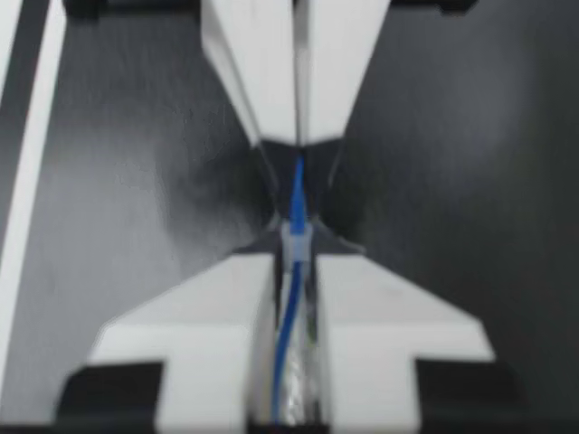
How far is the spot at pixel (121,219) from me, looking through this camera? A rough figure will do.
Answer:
About 12 in from the camera.
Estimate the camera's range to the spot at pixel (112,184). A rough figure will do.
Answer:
Depth: 12 in.
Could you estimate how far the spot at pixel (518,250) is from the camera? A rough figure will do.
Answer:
12 in from the camera.
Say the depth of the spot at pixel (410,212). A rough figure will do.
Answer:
It's about 12 in away.
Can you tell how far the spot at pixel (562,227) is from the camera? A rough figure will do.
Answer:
Roughly 12 in from the viewpoint.
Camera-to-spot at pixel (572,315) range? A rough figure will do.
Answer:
Approximately 12 in.
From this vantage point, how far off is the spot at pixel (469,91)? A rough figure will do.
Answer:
Around 13 in.
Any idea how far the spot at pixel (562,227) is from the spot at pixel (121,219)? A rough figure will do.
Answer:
9 in
